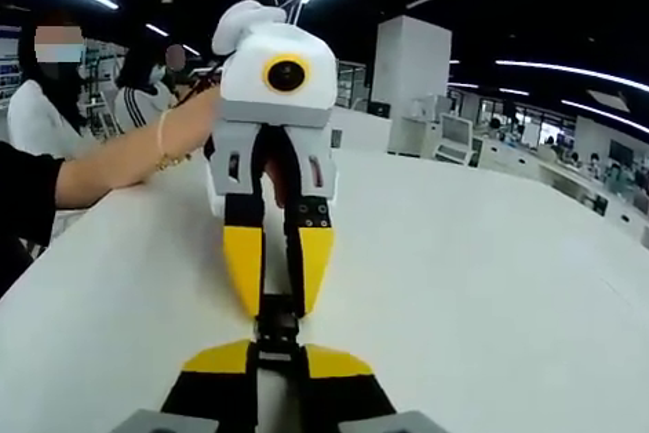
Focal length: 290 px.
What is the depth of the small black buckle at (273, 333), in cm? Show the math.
True size ≈ 2.2 cm
Endpoints: (256, 333), (298, 333)
Size in pixels = 298 - 256 = 42 px
Depth = focal length · true size / size in pixels = 290 · 2.2 / 42 = 15.2 cm
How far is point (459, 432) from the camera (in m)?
0.091
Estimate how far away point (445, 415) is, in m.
0.101
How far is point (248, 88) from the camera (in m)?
0.165
